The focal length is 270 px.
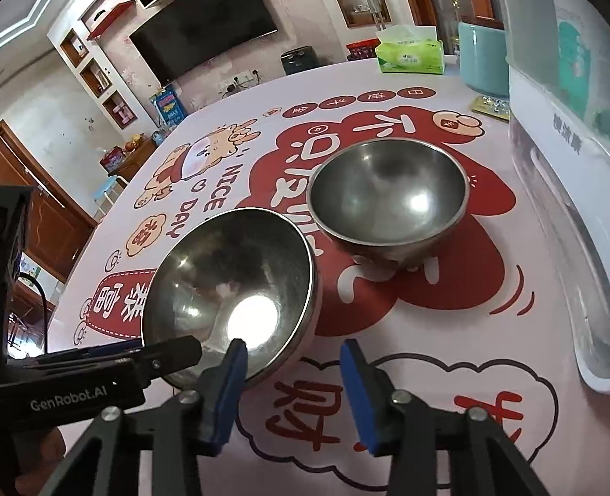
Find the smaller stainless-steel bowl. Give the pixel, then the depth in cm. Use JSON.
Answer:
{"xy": [389, 201], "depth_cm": 18.9}

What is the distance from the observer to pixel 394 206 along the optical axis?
187mm

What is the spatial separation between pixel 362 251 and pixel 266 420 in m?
0.127

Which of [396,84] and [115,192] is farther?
[115,192]

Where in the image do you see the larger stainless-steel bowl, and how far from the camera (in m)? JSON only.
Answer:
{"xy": [230, 293], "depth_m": 0.183}

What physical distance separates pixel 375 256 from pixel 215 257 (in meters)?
0.108

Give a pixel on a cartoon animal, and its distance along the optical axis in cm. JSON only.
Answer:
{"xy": [458, 124], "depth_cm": 27.9}

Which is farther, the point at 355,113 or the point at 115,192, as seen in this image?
the point at 115,192

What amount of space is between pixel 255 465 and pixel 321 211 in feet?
0.589

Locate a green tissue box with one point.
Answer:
(410, 55)

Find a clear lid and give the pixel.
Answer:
[578, 218]

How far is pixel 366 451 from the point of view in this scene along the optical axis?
0.398ft

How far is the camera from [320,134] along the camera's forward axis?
1.156ft

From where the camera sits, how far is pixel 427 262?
7.30 inches

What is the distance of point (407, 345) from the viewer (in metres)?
0.155

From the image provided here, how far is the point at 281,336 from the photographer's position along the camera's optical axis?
15.5 centimetres

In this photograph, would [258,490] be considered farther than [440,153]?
No

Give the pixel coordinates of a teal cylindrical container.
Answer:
(484, 58)

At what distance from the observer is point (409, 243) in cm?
13.6

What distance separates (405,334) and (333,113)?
0.349 m

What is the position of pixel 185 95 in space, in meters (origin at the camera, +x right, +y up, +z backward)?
(-1.020, 1.366, -1.920)

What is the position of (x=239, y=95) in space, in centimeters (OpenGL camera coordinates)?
(-18.0, 44.0, -66.6)

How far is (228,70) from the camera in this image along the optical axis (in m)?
1.712
